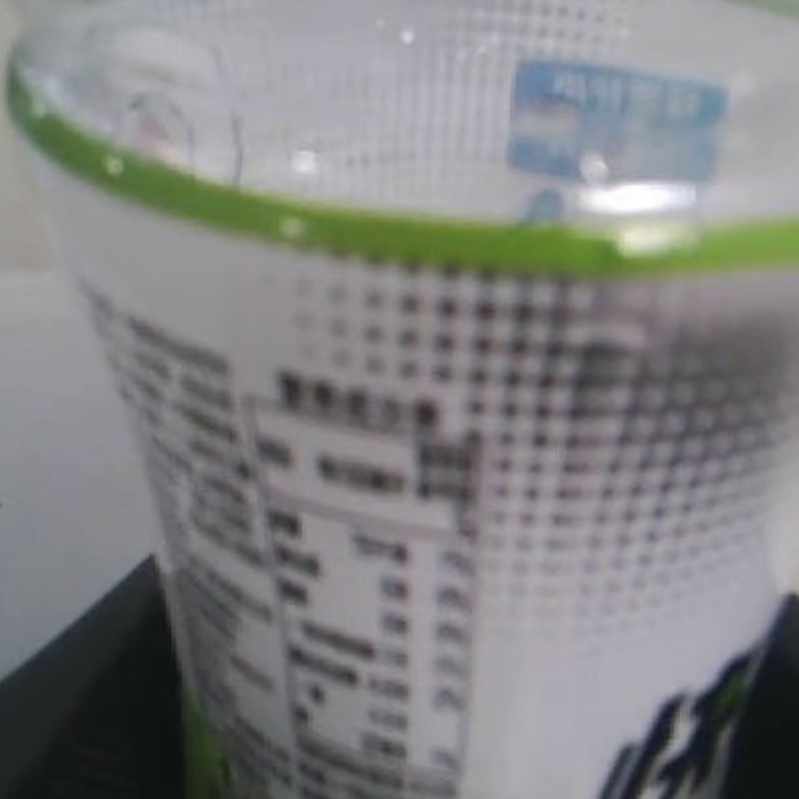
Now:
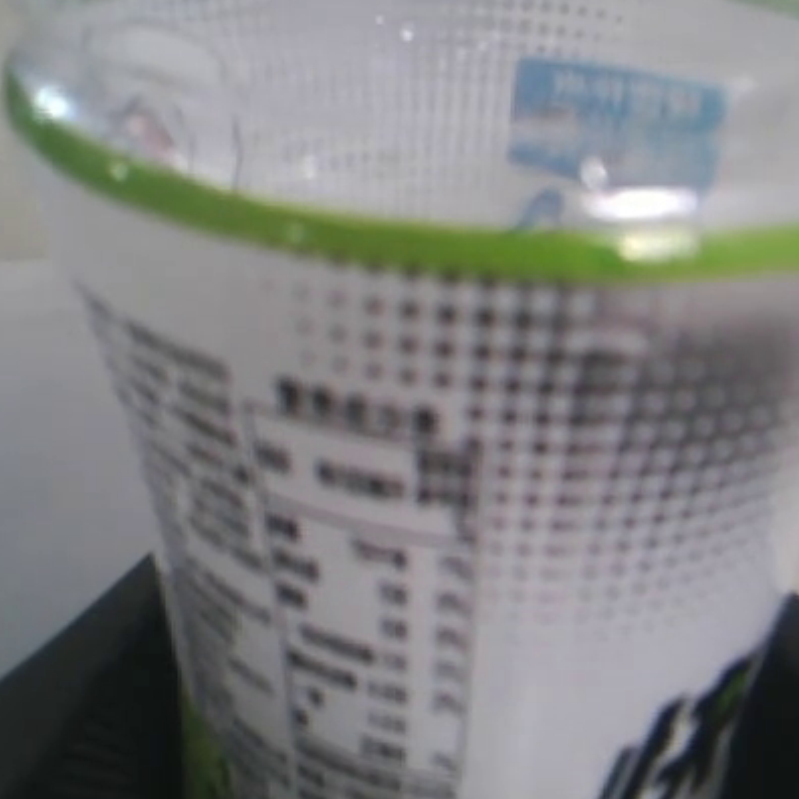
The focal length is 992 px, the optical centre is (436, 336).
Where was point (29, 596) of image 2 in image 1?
[72, 597]
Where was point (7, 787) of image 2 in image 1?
on the gripper
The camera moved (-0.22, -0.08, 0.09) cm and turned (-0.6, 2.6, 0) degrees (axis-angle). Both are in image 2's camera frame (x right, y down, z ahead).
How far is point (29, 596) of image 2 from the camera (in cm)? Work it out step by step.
In image 1: (72, 597)
Lens distortion: small
Corrected for the turn = (72, 597) rotated by (0.6, -2.6, 0) degrees = (21, 590)
Disparity in x = 21 - 29 = -8 px, too small to triangulate
Depth by eye ≈ 21.3 cm
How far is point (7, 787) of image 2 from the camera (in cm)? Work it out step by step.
In image 1: it moves with the camera, so can't triangulate
Depth by eye ≈ 7.0 cm
